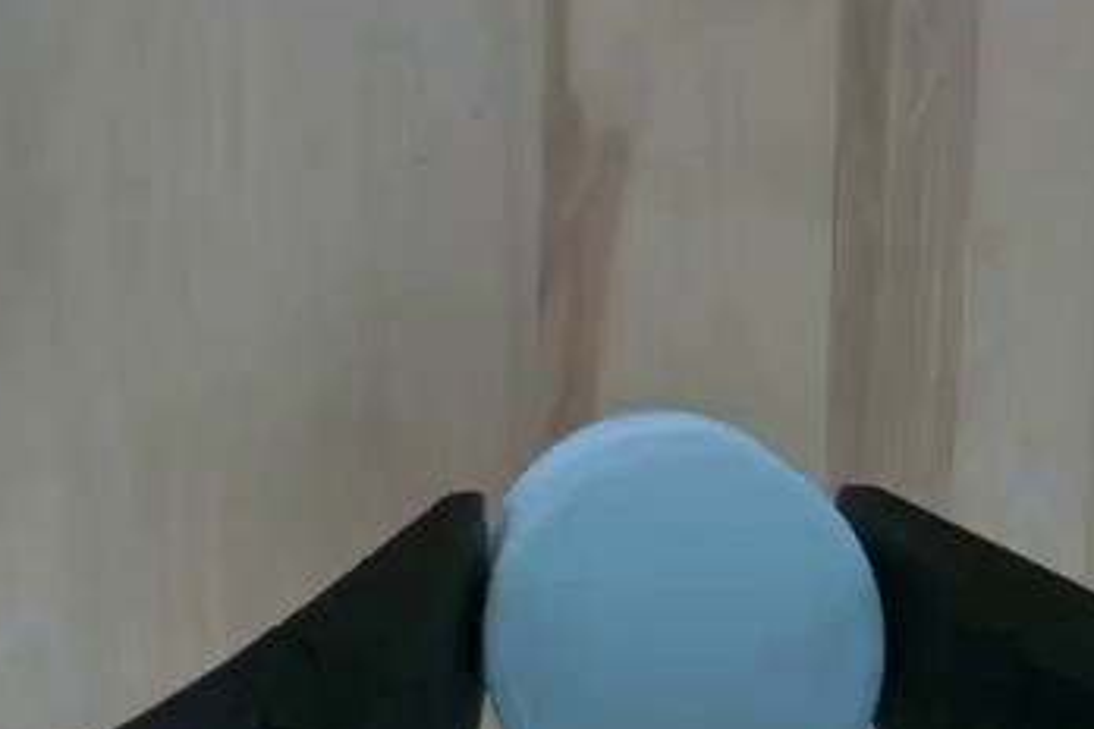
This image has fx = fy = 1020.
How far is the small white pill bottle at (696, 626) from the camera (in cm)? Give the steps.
Real size ≈ 3.4 cm
Edges: (485, 626), (881, 626)
Size in the image = 881 - 485 = 396 px
Depth = focal length × real size / size in the image = 1020 × 3.4 / 396 = 8.8 cm
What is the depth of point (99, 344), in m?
0.152
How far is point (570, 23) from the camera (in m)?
0.159
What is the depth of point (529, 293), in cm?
15.9
